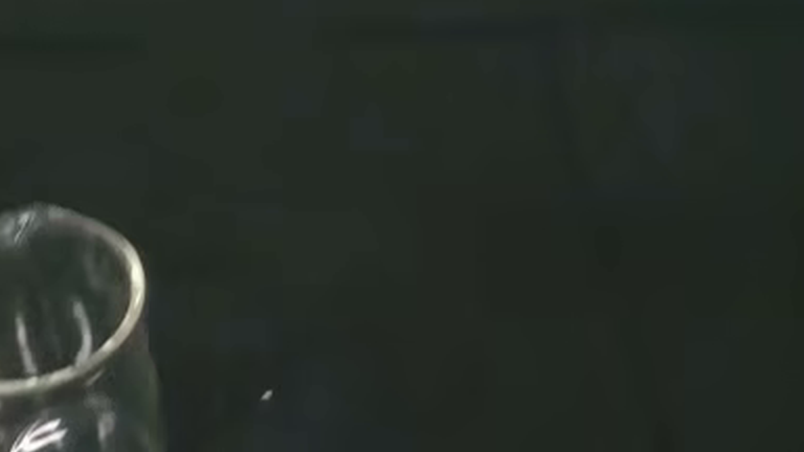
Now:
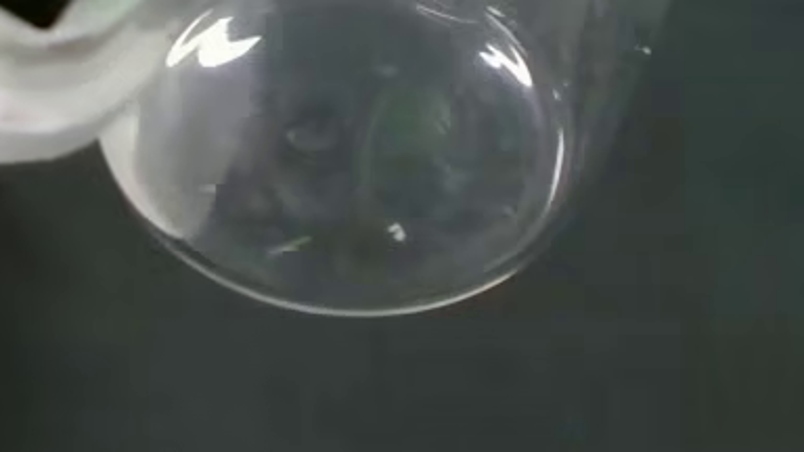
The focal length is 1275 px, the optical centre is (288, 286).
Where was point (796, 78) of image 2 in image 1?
[408, 83]
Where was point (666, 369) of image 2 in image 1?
[288, 316]
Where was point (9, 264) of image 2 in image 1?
out of view
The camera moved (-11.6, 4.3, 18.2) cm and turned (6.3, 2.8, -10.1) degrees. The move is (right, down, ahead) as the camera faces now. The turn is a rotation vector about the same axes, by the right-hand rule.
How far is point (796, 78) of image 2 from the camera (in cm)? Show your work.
In image 1: (408, 83)
Lens distortion: small
With the camera's turn undone = (408, 83) rotated by (-6.3, -2.8, 10.1) degrees = (366, 243)
Parallax in x = 366 - 796 = -430 px
Pixels from centre = 366 - 288 = 78 px
Depth = (focal length * move right - pixels from centre * move ahead) / parallax = (1275 * (-11.6) - 78 * 18.2) / (-430) = (-14790 - 1419.6) / (-430) = -16209.6 / (-430) = 37.7 cm
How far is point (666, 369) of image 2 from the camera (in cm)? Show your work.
In image 1: (288, 316)
Lens distortion: small
With the camera's turn undone = (288, 316) rotated by (-6.3, -2.8, 10.1) degrees = (208, 451)
Parallax in x = 208 - 666 = -458 px
Pixels from centre = 208 - 288 = -80 px
Depth = (focal length * move right - pixels from centre * move ahead) / parallax = (1275 * (-11.6) - (-80) * 18.2) / (-458) = (-14790 - (-1456)) / (-458) = -13334 / (-458) = 29.1 cm
